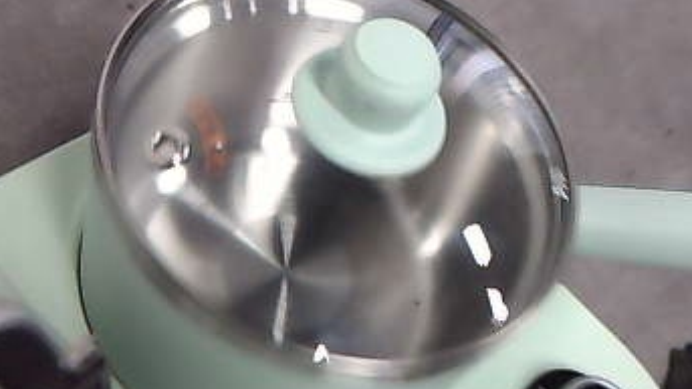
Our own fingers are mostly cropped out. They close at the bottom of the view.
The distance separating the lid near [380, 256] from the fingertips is 153 mm.
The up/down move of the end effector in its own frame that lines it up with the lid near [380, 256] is 54 mm down.
